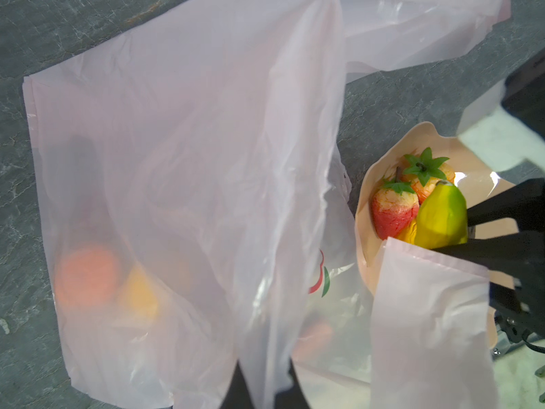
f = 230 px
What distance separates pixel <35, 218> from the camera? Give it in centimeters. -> Maybe 24.9 centimeters.
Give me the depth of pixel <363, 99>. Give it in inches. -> I'd say 13.7 inches.
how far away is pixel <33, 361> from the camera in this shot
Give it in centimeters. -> About 24.0 centimeters.
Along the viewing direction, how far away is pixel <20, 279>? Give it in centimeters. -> Its depth is about 24.2 centimeters.
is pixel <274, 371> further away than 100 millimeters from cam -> No.
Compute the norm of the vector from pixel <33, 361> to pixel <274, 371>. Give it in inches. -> About 13.4 inches.
